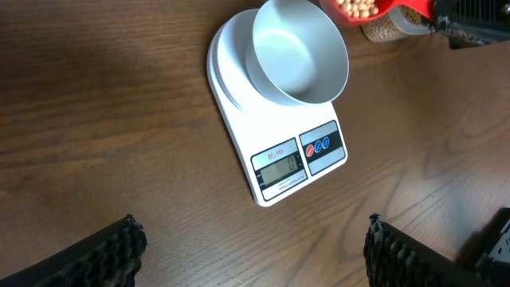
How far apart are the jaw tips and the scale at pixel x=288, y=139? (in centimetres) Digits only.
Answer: 22.5
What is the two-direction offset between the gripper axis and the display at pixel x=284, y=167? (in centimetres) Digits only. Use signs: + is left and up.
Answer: (-3.2, -8.9)
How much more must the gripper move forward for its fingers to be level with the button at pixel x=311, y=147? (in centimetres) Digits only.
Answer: 22.5
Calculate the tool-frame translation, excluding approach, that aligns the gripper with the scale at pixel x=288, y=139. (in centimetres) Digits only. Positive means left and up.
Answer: (-3.8, -6.1)
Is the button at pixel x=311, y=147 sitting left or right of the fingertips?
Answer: right
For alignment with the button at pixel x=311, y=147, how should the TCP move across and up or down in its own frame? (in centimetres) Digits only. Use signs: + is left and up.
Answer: (-6.9, -7.7)
